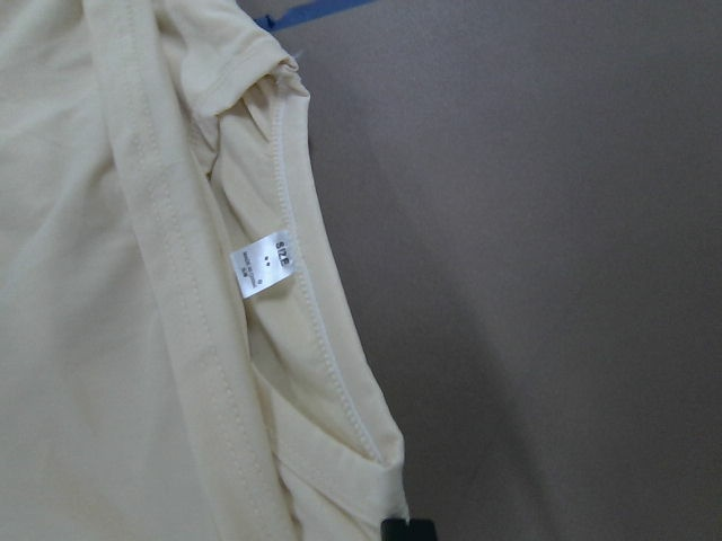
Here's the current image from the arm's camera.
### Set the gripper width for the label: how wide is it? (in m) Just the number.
0.025

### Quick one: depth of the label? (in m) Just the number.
0.212

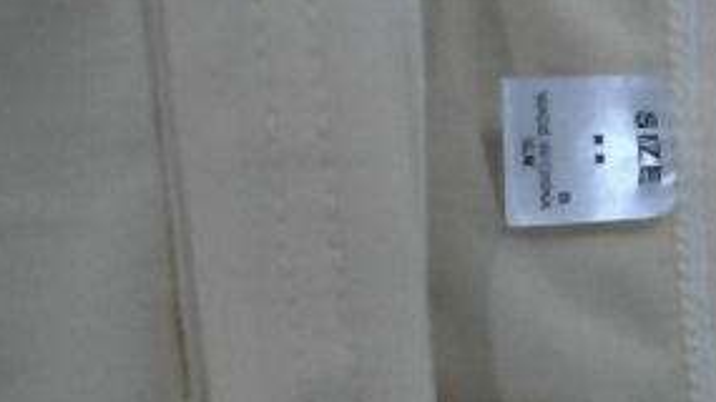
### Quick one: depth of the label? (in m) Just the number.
0.164

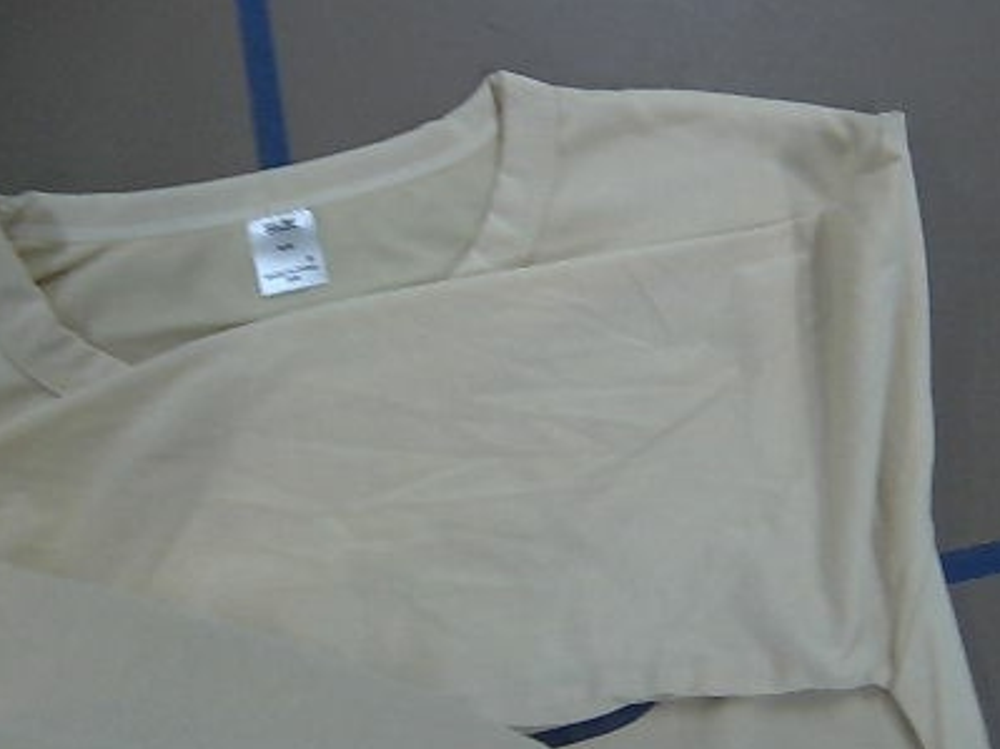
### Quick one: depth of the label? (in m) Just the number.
0.375

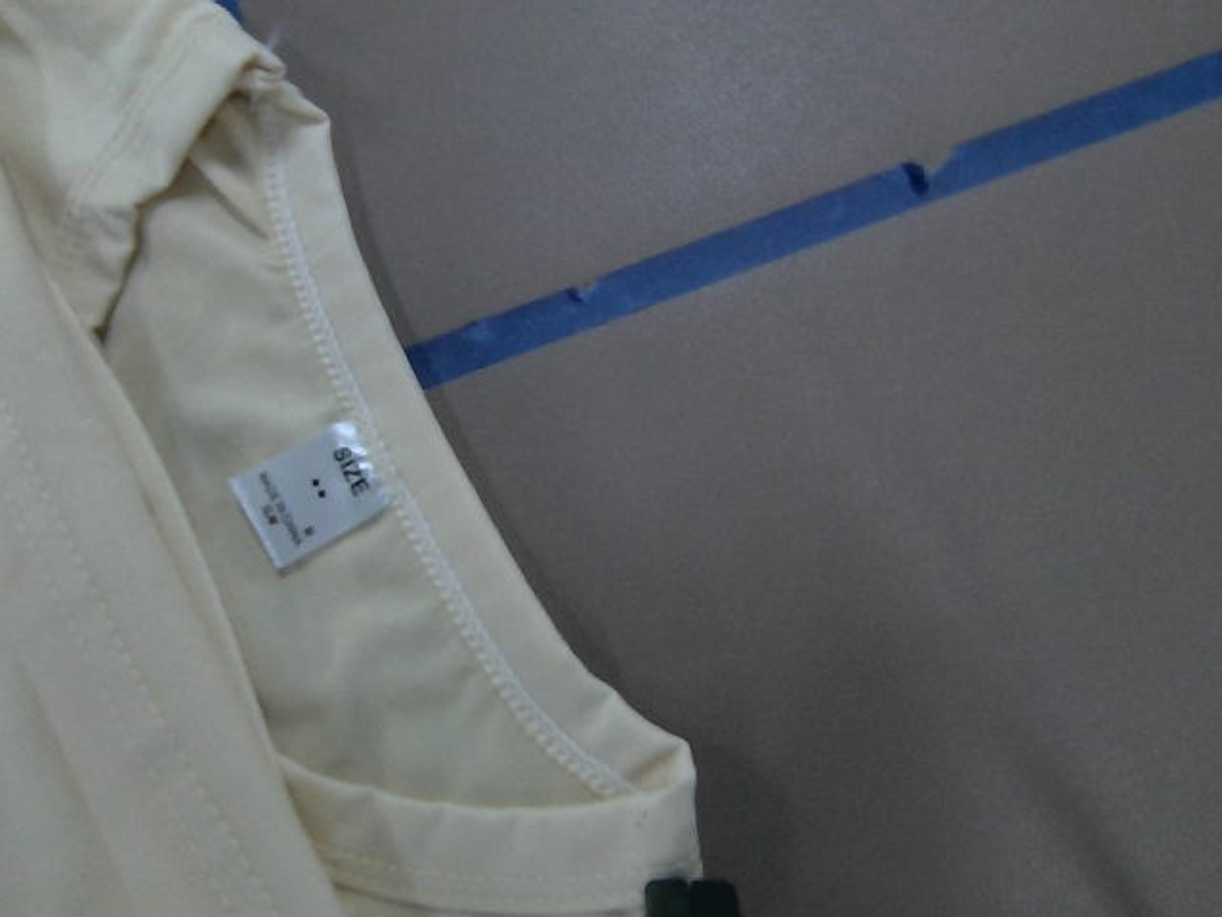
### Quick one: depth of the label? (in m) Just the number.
0.178

